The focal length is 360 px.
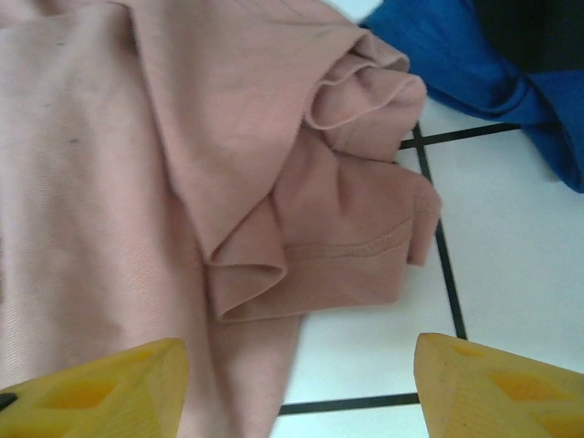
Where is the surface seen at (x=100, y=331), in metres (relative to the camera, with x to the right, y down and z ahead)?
(-0.063, 0.036, 0.118)

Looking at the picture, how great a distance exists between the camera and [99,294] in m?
0.120

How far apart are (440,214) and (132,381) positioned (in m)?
0.122

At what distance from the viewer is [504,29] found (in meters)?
0.142

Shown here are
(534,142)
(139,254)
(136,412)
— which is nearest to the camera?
(136,412)

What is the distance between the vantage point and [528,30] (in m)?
0.136

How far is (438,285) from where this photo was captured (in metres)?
0.140

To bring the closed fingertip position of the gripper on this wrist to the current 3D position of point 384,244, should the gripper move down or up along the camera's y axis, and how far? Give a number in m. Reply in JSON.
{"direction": "up", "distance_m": 0.026}

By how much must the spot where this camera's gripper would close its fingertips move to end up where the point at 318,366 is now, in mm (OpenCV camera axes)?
(8, 22, 48)

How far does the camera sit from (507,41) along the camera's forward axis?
14.1cm

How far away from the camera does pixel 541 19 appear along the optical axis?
0.133 m

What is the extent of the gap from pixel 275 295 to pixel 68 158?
8.9 centimetres

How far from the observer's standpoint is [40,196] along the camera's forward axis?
12.0cm

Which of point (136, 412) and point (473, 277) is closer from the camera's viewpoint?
point (136, 412)

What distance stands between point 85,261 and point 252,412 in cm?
8.4

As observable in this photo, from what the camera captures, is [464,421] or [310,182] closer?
[464,421]

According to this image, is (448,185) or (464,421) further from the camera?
(448,185)

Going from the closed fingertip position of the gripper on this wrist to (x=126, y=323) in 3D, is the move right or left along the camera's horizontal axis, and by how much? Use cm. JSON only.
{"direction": "left", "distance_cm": 5.7}

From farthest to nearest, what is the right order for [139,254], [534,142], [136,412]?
[534,142]
[139,254]
[136,412]

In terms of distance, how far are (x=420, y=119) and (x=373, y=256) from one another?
0.064 meters

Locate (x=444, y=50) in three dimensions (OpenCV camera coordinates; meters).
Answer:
(0.066, -0.074, 0.154)

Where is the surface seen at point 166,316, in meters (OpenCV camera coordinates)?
(-0.041, 0.031, 0.118)

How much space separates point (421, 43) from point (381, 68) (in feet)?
0.091

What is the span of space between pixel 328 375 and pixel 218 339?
4.5 centimetres

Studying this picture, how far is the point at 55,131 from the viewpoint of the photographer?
0.126 m

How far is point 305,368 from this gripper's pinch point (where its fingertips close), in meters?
0.054

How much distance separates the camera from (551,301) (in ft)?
0.432
